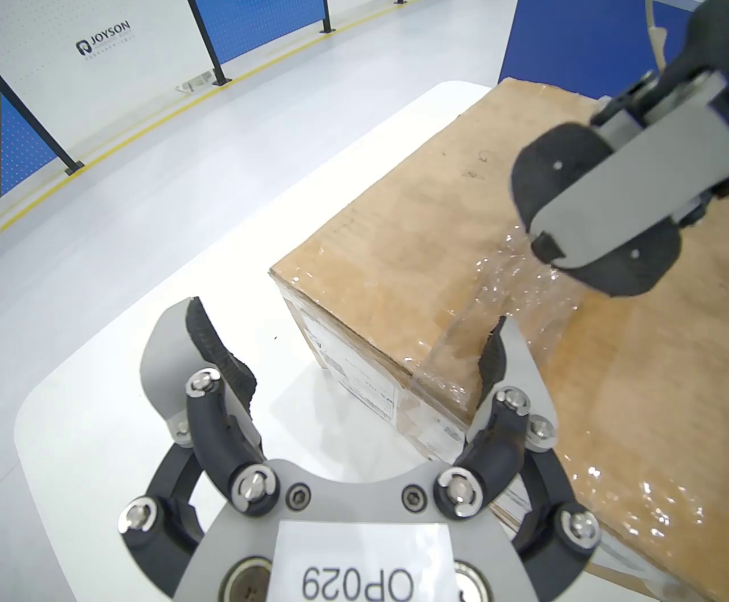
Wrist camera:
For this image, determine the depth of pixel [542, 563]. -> 5.4 centimeters
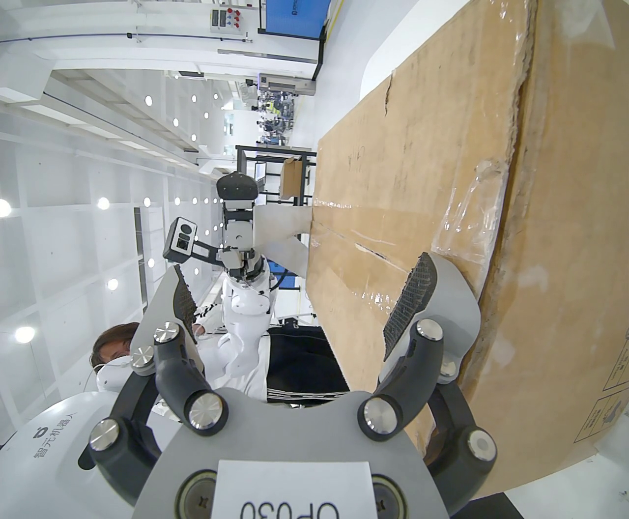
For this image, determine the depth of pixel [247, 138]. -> 544.6 centimeters
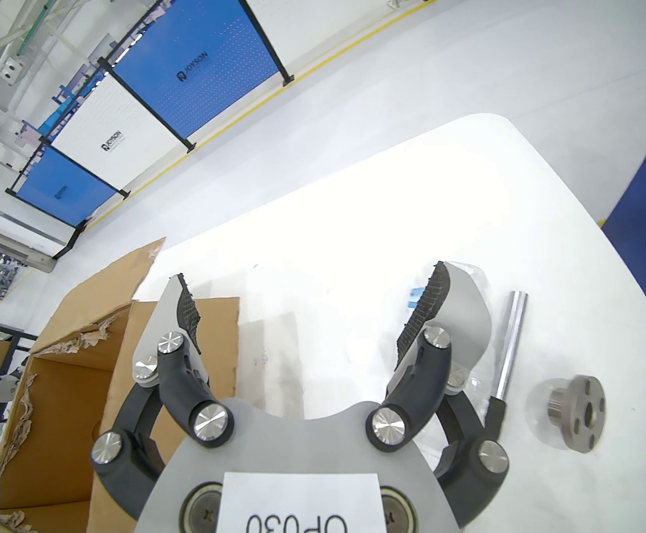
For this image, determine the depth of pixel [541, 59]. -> 108.1 centimeters
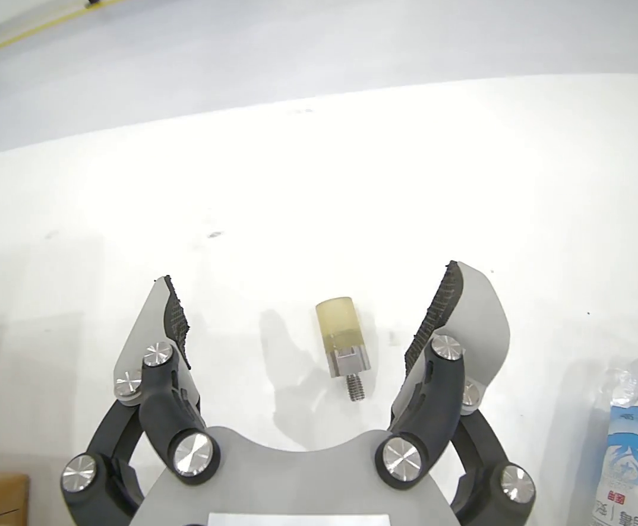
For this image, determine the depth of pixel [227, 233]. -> 23.4 centimeters
